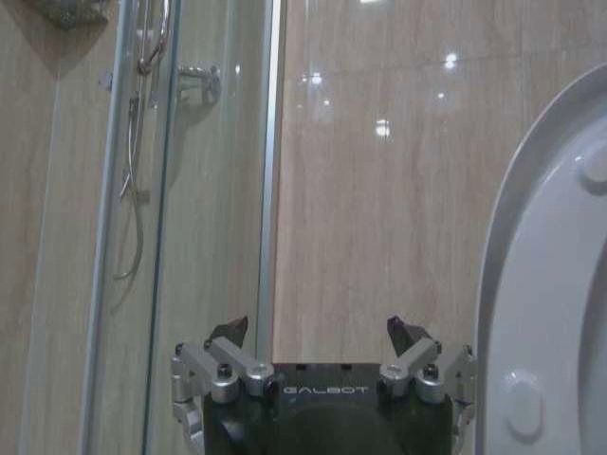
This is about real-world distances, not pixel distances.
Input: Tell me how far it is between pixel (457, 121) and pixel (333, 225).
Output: Approximately 353 millimeters
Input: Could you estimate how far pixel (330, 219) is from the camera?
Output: Approximately 803 millimeters
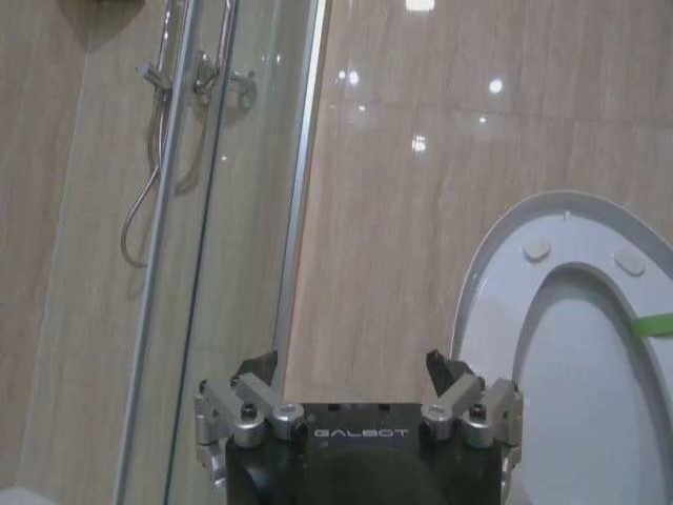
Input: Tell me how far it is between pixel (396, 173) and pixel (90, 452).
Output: Approximately 1126 millimeters
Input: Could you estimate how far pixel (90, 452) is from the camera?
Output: Approximately 1051 millimeters
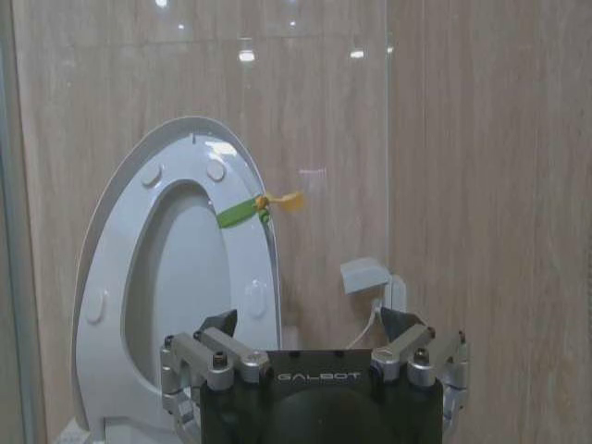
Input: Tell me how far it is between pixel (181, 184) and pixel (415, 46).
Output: Approximately 539 millimeters
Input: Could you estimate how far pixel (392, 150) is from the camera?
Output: Approximately 808 millimeters
